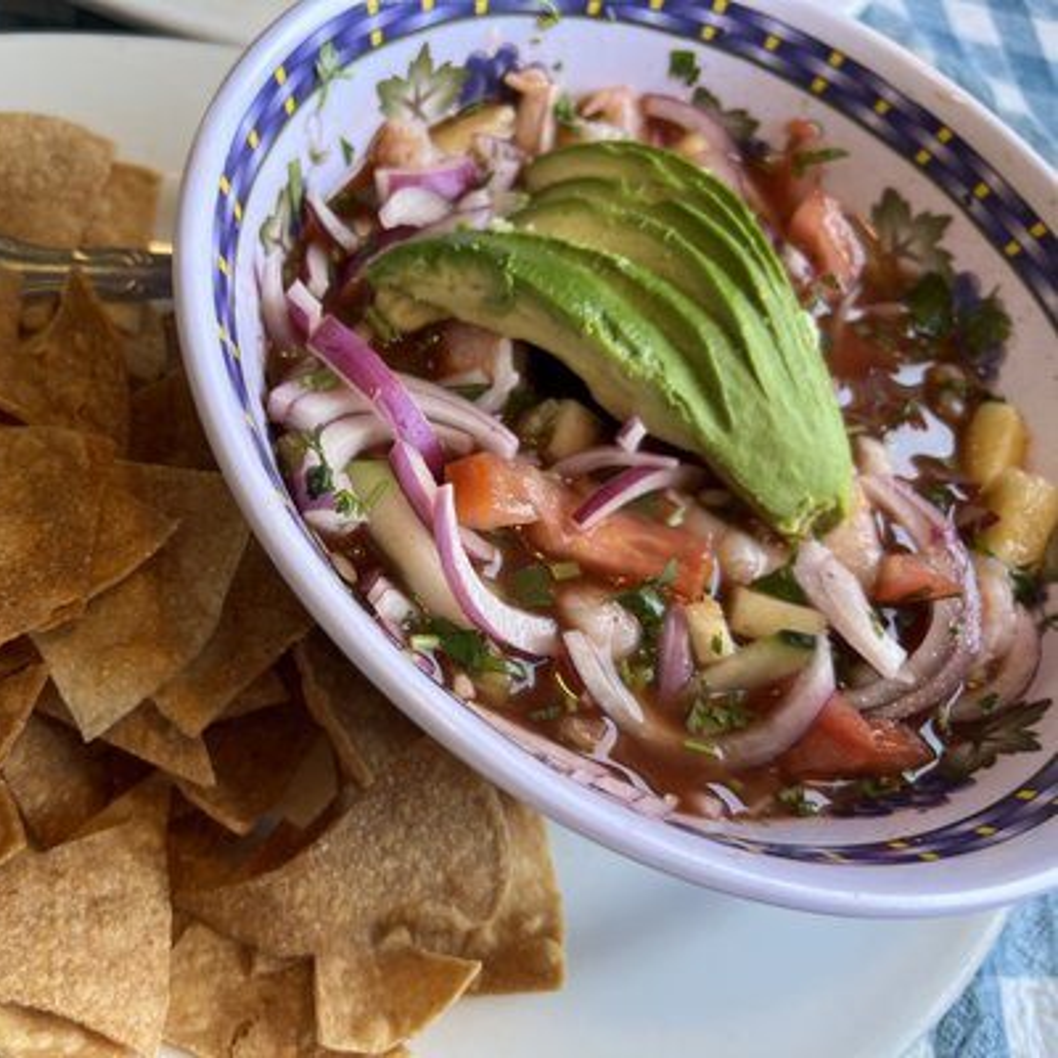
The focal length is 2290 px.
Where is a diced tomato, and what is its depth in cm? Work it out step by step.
Position in the image: (564, 538)
Edges: (448, 474), (710, 577)
Span in the image = sqrt((710 - 448)**2 + (577 - 474)**2) = 282 px
True span ~ 4.7 cm
Distance from the camera = focal length * true span / span in the image = 2290 * 4.7 / 282 = 38.2 cm
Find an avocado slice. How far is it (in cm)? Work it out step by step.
Position in the image: (644, 358)
Edges: (406, 242), (850, 469)
Span in the image = sqrt((850 - 406)**2 + (469 - 242)**2) = 499 px
True span ~ 8.3 cm
Distance from the camera = focal length * true span / span in the image = 2290 * 8.3 / 499 = 38.1 cm
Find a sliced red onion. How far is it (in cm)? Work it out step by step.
Position in the image: (945, 612)
Edges: (908, 485), (929, 707)
Span in the image = sqrt((929 - 908)**2 + (707 - 485)**2) = 223 px
True span ~ 3.8 cm
Distance from the camera = focal length * true span / span in the image = 2290 * 3.8 / 223 = 39.0 cm
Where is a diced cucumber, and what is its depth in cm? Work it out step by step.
Position in the image: (403, 538)
Edges: (358, 461), (461, 625)
Span in the image = sqrt((461 - 358)**2 + (625 - 461)**2) = 194 px
True span ~ 3.1 cm
Distance from the camera = focal length * true span / span in the image = 2290 * 3.1 / 194 = 36.6 cm
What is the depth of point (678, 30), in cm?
43.9
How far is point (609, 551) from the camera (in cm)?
38.5
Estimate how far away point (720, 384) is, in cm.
38.0
